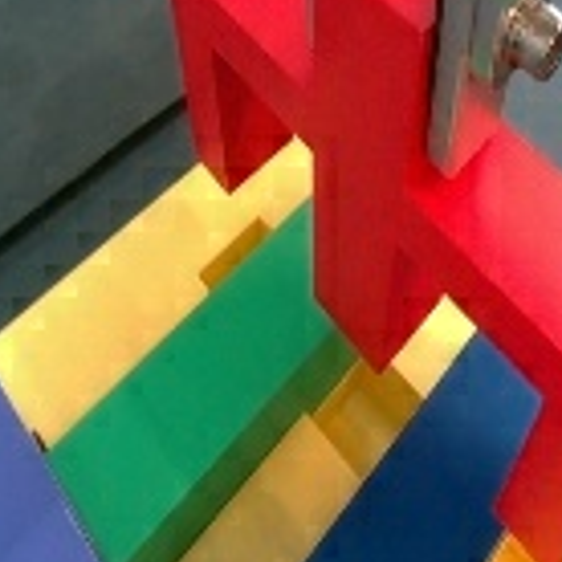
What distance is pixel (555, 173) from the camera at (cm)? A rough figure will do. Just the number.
14
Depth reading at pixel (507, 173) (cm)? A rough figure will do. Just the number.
14
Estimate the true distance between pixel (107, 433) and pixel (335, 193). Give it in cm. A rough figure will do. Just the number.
9
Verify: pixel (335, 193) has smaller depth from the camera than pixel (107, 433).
yes
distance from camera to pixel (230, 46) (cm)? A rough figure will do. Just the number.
18
